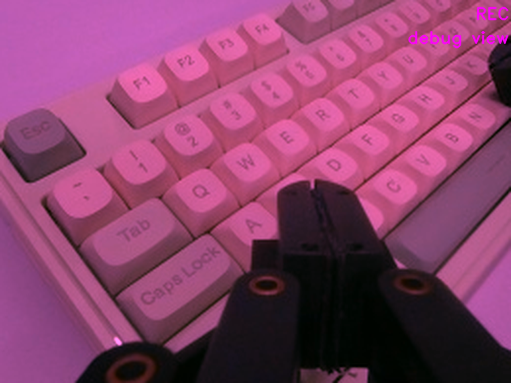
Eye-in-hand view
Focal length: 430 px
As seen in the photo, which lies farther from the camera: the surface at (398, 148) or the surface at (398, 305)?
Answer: the surface at (398, 148)
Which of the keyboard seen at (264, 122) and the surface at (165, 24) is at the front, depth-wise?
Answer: the keyboard seen at (264, 122)
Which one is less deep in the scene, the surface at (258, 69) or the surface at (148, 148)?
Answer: the surface at (148, 148)
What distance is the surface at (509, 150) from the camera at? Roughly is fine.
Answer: 160 mm
